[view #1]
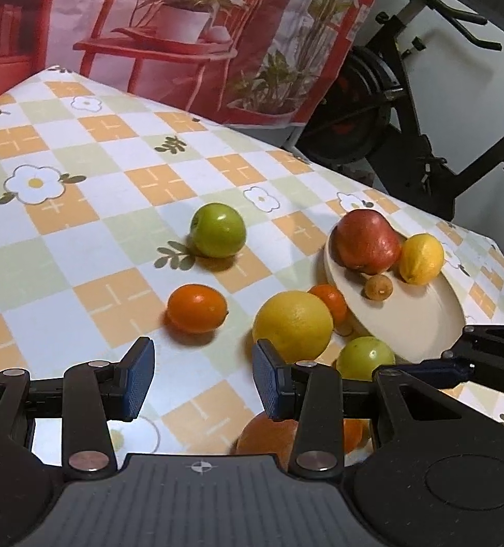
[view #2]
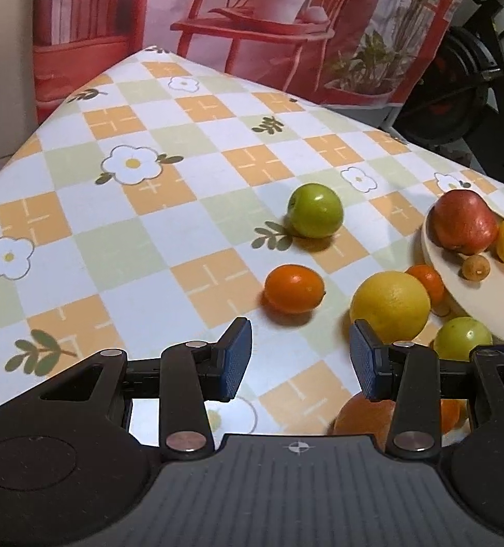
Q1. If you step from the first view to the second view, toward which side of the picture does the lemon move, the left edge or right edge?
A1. right edge

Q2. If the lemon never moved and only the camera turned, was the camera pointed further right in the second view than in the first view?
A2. no

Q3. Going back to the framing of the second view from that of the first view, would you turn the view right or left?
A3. left

